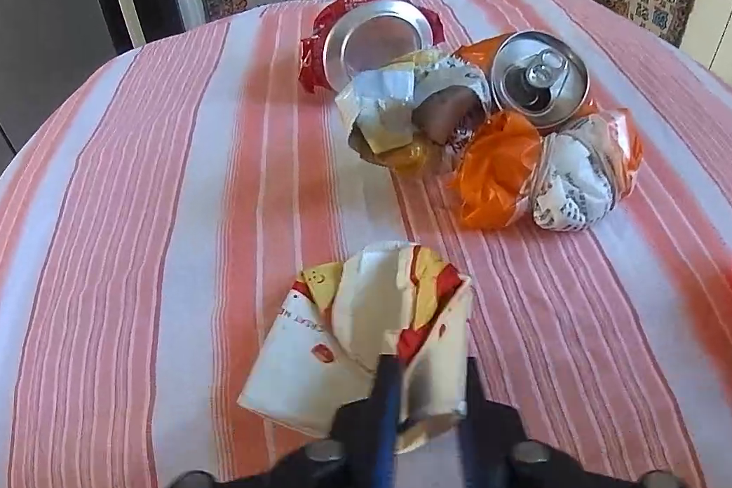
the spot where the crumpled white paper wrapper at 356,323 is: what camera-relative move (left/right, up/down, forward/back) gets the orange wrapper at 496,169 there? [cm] 5.3 centimetres to the left / 5.8 centimetres down / 3.2 centimetres back
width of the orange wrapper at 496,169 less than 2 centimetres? no
